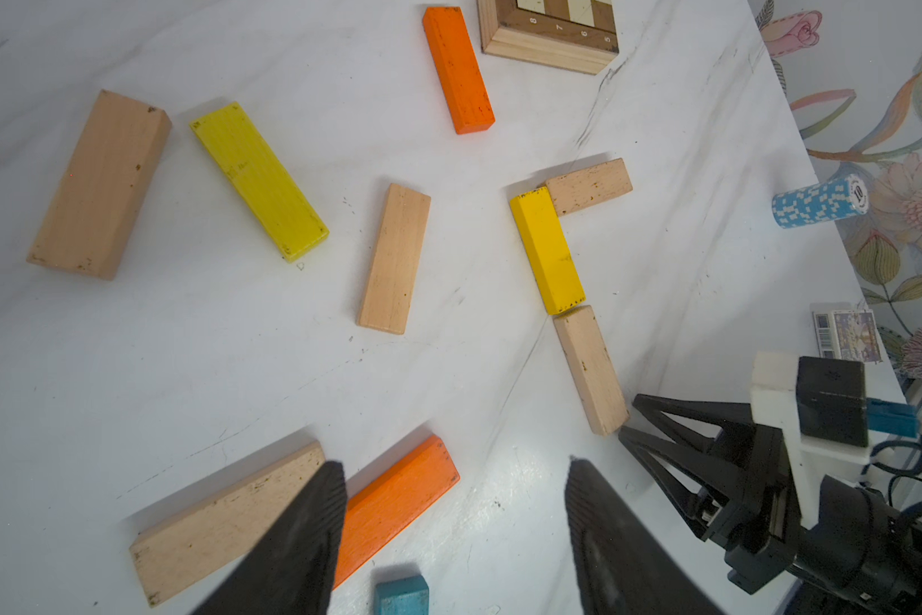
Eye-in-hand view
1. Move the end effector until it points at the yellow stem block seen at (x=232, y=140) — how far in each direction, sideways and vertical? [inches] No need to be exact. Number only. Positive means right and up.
(-5, 2)
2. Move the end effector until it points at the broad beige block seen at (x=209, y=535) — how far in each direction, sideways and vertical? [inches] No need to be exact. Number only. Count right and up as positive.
(-5, -4)
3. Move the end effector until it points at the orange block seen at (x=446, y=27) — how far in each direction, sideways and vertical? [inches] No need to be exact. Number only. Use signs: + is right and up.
(0, 4)
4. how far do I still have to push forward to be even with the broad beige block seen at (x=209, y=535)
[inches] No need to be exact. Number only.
2
